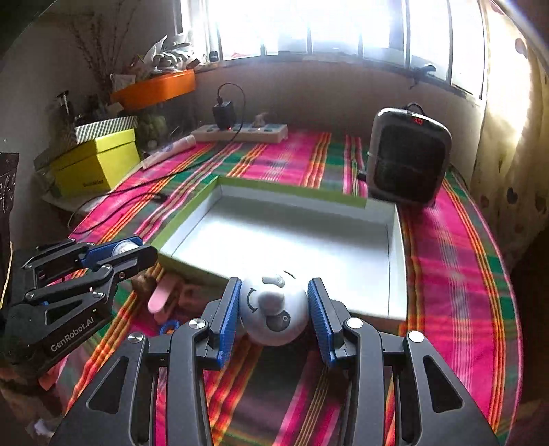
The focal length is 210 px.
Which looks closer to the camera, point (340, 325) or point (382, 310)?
point (340, 325)

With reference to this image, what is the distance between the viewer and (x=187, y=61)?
437mm

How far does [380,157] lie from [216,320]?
10.83 inches

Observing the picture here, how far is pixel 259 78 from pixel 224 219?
19.20 inches

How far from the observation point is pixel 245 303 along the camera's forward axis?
0.103 metres

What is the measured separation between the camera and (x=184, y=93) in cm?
49.7

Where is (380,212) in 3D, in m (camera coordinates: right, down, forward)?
(0.132, -0.022, 0.235)

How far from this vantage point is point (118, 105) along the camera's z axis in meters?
0.427

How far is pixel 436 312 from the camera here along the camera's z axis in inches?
6.08

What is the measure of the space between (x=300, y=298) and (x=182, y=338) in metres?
0.065

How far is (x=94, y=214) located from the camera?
0.313 meters

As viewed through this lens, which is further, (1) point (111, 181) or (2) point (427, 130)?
(1) point (111, 181)

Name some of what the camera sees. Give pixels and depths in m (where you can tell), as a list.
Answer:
- small heater (408, 154): 0.222 m
- pink clip (161, 297): 0.168 m
- blue cord (168, 326)

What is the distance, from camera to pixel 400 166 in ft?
0.779

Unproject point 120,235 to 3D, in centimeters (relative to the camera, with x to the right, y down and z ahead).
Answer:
(-23.4, 0.8, 26.3)

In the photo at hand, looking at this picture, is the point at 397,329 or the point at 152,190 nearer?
the point at 397,329

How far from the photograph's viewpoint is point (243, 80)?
1.689ft

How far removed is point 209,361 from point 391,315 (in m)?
0.130
